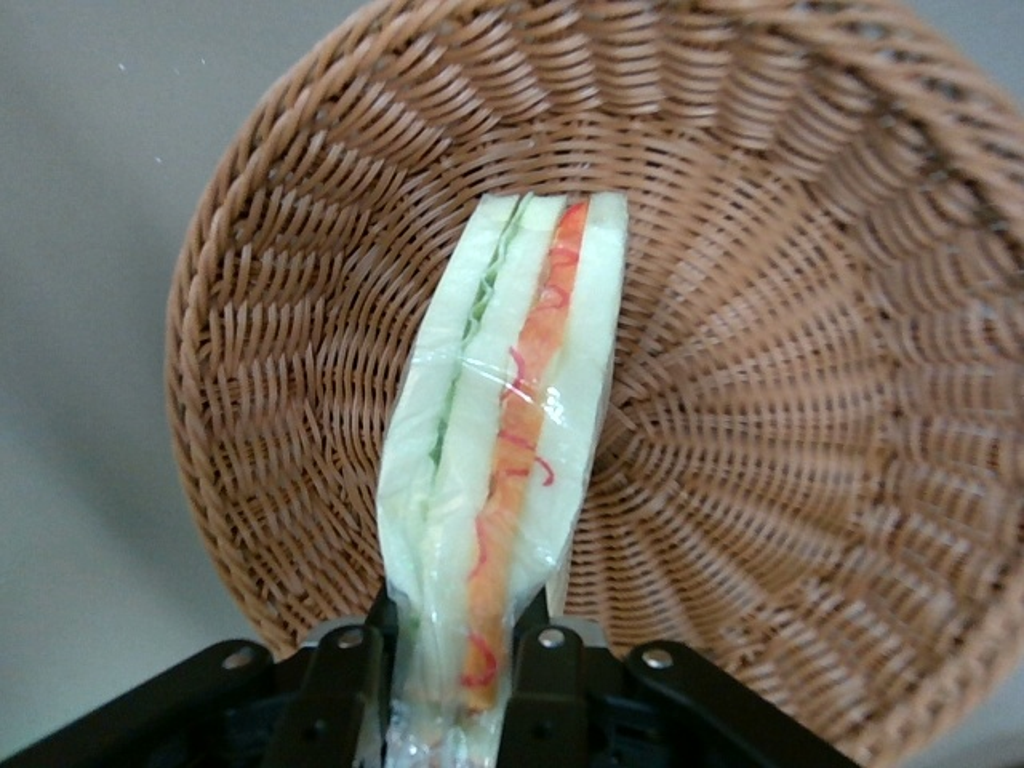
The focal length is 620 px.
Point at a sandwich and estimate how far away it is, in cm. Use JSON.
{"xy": [514, 434], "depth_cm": 15.0}
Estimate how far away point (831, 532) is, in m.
0.229
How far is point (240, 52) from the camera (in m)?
0.237
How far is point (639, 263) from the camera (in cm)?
21.7
